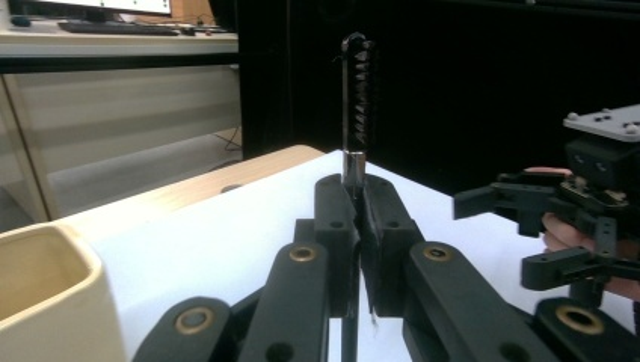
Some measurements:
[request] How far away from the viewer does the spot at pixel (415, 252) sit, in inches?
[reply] ~3 inches
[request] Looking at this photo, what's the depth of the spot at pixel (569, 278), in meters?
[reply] ~0.20 meters
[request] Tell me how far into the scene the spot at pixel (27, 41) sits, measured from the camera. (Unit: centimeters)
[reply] ~104 centimeters
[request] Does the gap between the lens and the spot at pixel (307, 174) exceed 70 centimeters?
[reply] nope
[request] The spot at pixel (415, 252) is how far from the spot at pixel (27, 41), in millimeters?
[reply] ~1443 millimeters
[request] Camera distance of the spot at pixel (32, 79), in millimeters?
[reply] ~1108 millimeters
